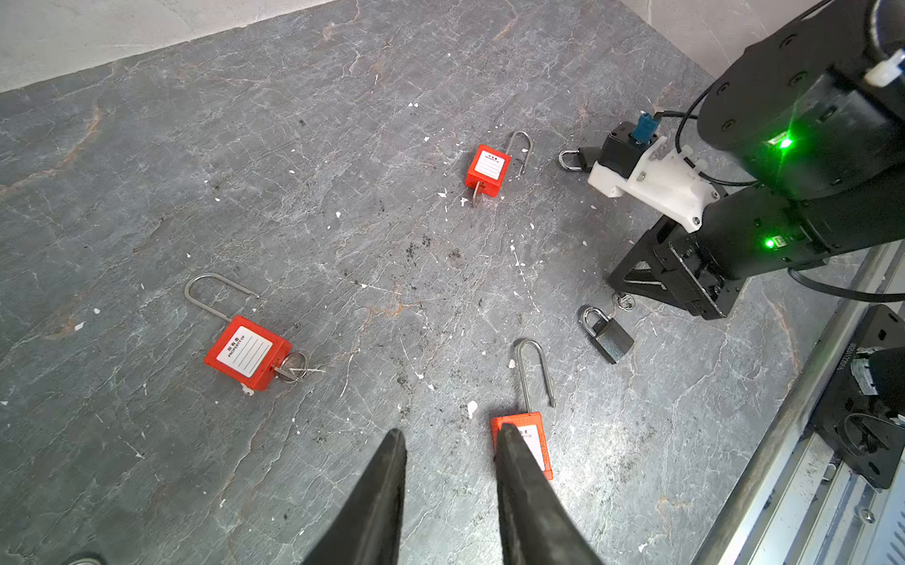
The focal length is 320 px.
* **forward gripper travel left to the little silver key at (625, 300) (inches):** 8.7
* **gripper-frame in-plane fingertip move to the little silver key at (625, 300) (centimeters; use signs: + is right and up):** 18.6, -9.1
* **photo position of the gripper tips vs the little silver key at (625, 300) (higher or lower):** lower
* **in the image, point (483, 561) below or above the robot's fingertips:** below
